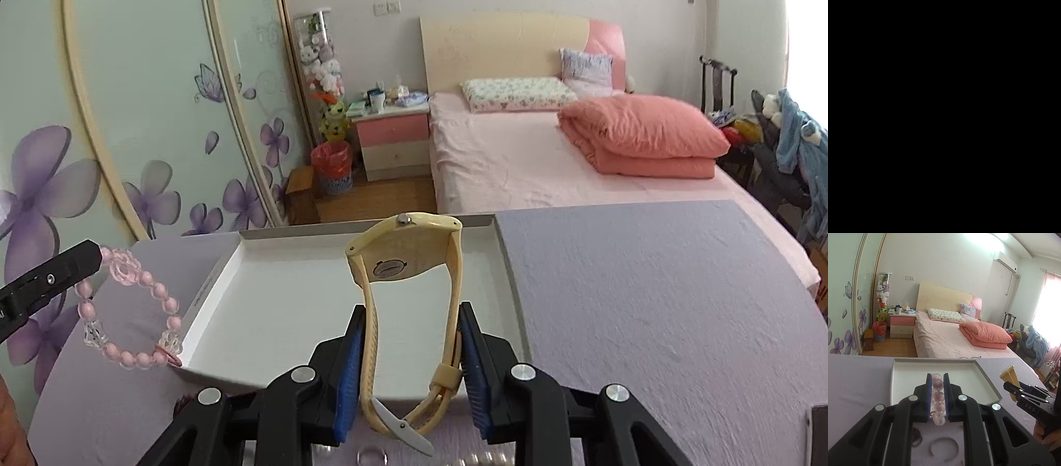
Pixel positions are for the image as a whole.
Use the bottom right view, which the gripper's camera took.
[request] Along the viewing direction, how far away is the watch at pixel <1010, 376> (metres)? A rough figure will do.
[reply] 0.20 metres.
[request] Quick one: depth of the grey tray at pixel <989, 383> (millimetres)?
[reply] 361 millimetres.
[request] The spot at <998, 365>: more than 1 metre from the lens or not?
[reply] No.
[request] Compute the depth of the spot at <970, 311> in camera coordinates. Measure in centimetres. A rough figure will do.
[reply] 226 centimetres.
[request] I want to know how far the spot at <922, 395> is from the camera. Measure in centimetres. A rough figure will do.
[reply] 8 centimetres.
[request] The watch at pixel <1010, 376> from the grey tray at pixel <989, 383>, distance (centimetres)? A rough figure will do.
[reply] 17 centimetres.
